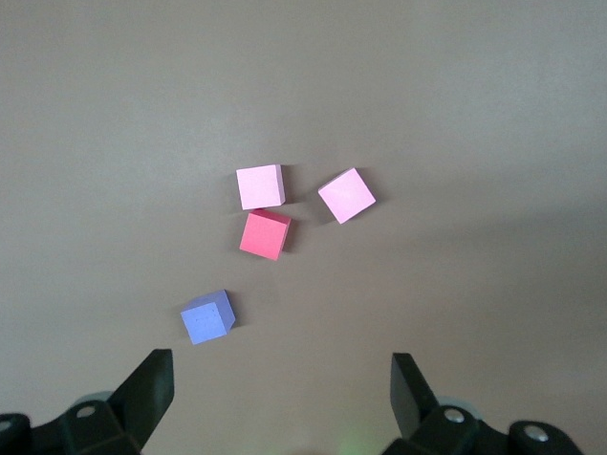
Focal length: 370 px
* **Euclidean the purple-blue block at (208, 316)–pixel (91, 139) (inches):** 14
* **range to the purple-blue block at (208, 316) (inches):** 23
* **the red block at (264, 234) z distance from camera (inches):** 22
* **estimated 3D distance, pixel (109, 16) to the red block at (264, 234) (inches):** 16
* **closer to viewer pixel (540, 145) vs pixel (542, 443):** pixel (542, 443)
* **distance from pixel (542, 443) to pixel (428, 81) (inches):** 22
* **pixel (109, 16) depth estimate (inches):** 23
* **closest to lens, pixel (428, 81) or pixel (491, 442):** pixel (491, 442)
